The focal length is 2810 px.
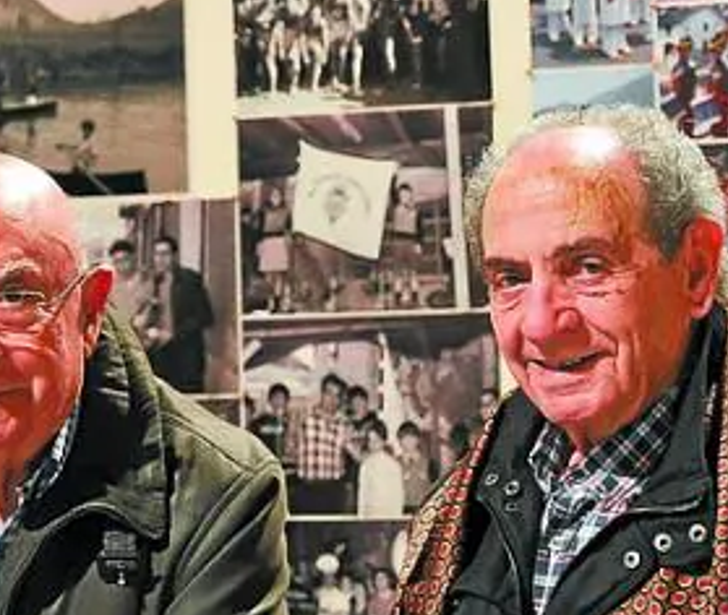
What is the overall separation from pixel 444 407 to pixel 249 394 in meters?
0.31

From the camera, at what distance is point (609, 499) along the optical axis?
8.36 ft

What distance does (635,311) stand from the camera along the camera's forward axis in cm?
252

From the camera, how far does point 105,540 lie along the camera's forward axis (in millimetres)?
2876

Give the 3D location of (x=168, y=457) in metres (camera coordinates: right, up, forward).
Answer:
(-0.21, -0.16, 2.95)

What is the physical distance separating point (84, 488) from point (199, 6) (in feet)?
5.18

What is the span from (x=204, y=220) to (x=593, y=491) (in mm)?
1853

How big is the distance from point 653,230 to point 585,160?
88 mm

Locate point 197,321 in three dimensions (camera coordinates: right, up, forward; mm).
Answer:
(-259, -22, 4354)

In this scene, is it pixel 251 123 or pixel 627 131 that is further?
pixel 251 123

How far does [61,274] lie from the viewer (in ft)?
9.47

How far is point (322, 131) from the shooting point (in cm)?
429

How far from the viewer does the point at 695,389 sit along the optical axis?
2534 mm

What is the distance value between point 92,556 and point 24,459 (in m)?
0.13

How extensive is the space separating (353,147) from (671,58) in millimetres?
502

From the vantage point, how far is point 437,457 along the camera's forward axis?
4.29 m

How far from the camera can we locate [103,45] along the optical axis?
4365 millimetres

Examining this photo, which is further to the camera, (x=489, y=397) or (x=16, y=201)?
(x=489, y=397)

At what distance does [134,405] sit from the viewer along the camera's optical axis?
9.72 ft

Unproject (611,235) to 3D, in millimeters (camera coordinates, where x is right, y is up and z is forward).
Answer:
(221, 64, 2516)
